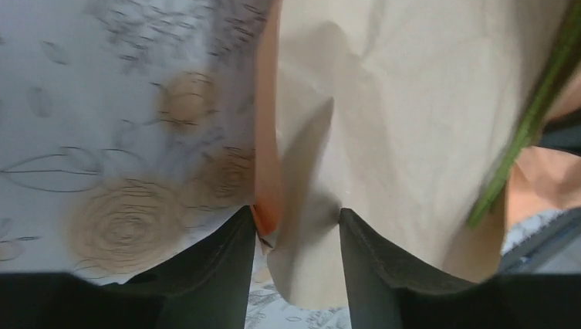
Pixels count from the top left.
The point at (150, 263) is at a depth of 0.146m.
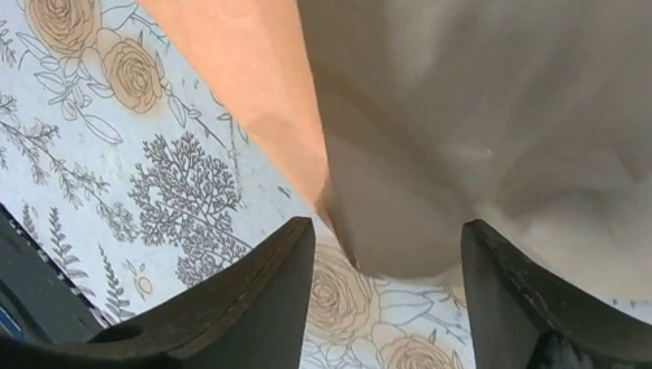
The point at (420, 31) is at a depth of 0.152m.
